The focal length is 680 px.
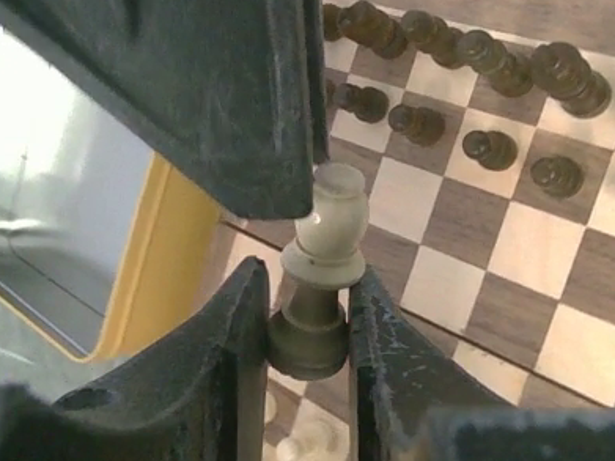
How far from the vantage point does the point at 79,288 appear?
0.450 m

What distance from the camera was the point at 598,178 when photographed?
245mm

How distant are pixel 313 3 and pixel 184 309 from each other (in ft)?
1.048

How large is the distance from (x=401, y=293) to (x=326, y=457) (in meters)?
0.085

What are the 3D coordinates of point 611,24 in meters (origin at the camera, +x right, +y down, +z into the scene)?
(0.114, -0.077, 0.244)

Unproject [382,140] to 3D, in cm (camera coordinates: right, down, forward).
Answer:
(3.4, -4.0, 29.8)

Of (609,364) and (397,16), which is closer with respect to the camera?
(609,364)

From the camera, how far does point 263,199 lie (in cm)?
10.5

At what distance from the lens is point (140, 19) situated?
90 mm

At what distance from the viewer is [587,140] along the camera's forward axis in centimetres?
24.8

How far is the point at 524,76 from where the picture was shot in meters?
0.255

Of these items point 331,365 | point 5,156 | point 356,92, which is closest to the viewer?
point 331,365

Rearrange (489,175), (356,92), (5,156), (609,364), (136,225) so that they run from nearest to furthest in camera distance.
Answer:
(609,364), (489,175), (356,92), (136,225), (5,156)

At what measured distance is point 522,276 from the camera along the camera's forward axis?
0.261 metres

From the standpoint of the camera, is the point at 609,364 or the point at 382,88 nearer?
the point at 609,364

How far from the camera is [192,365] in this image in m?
0.091

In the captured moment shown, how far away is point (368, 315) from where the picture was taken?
112 millimetres

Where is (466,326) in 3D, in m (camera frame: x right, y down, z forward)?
(0.065, 0.039, 0.274)

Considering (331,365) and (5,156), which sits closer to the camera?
(331,365)

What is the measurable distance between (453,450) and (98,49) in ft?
0.254

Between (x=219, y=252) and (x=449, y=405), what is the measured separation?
0.280 m

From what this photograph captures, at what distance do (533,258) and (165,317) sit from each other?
21.0 centimetres

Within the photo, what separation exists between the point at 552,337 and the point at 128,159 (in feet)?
0.922
